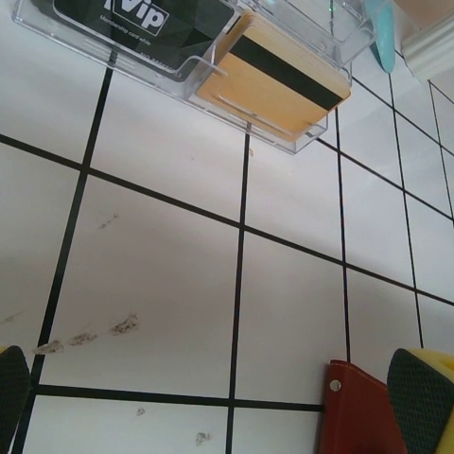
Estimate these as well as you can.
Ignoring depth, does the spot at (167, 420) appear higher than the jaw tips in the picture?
No.
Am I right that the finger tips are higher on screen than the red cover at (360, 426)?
Yes.
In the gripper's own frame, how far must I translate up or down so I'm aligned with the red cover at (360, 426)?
Shift 5.4 in down.
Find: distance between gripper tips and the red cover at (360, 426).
I estimate 7.4 in.
